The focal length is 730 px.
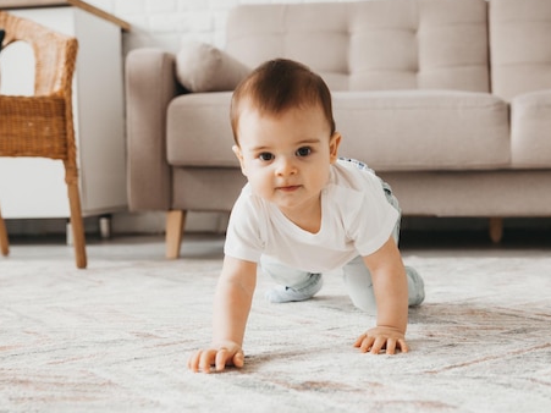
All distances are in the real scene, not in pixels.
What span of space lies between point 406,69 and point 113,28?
1.19 meters

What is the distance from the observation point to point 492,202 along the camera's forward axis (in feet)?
6.72

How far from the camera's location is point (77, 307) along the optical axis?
4.68ft

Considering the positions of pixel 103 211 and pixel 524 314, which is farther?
pixel 103 211

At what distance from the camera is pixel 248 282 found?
1.04m

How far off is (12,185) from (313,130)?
206cm

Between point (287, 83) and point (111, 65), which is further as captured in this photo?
point (111, 65)

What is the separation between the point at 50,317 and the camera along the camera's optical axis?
1320 millimetres

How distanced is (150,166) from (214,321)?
1.23 meters

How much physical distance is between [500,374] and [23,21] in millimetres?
1913

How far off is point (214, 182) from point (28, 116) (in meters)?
0.55

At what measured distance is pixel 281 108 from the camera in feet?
3.02

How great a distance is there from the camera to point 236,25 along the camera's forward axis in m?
2.79

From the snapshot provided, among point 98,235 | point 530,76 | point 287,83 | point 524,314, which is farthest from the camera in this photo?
point 98,235

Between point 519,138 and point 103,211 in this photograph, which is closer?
point 519,138

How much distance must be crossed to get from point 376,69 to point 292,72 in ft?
5.82

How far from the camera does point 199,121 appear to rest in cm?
211

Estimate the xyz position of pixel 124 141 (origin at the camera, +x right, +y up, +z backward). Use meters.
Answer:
(-0.62, 0.27, -3.00)

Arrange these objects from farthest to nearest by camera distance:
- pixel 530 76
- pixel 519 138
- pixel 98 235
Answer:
pixel 98 235
pixel 530 76
pixel 519 138

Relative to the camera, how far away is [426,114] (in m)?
2.01

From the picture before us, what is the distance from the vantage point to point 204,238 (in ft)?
9.41

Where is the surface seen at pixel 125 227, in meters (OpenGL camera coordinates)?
(-0.65, -0.09, -3.16)

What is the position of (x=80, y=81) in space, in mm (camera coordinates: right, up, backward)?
(-702, 451, -2634)
